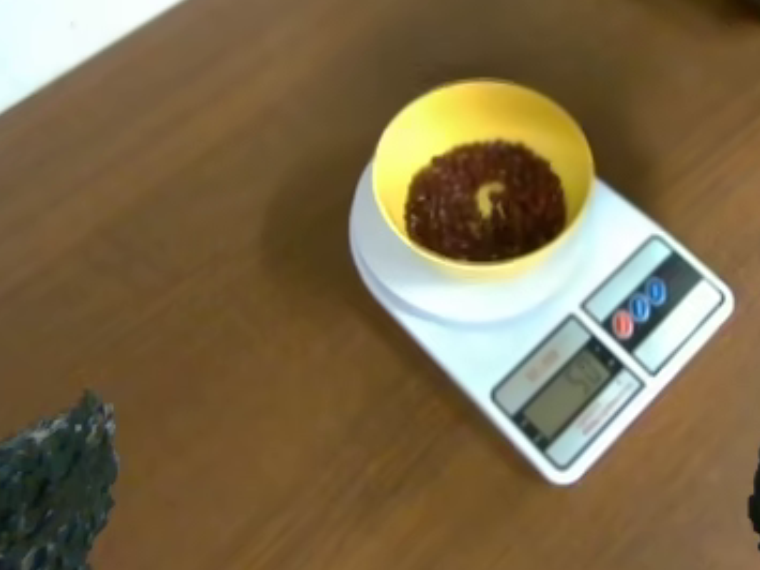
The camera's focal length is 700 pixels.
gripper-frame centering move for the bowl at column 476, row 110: right: 1.7 cm, down: 6.0 cm
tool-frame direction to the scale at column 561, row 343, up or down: down
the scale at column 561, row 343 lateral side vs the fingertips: right
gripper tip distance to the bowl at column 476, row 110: 33.5 cm
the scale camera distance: 39.1 cm
